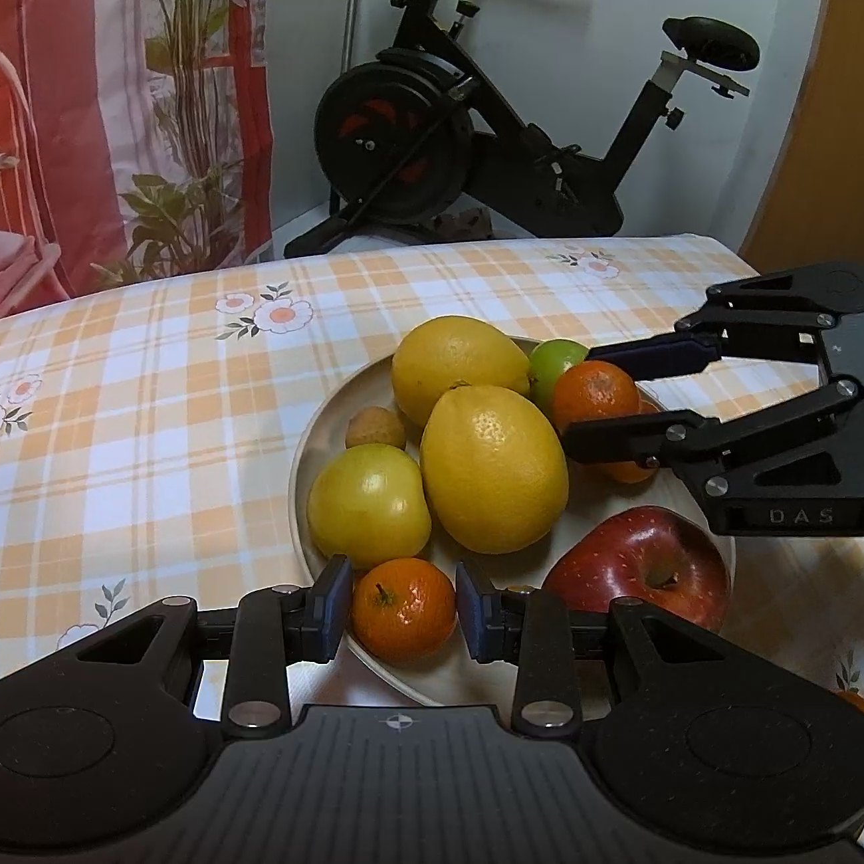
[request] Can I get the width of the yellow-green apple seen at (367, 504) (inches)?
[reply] About 1.6 in across.
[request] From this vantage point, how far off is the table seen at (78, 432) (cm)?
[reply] Approximately 23.1 cm.
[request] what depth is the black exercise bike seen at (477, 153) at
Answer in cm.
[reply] The camera is 105.9 cm from the black exercise bike seen at (477, 153).
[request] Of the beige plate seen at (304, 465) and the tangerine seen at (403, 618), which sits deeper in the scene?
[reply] The beige plate is farther.
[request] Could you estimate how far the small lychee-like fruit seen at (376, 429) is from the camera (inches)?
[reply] I'd say 8.3 in.
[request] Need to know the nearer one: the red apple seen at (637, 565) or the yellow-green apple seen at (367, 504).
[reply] The red apple is closest.
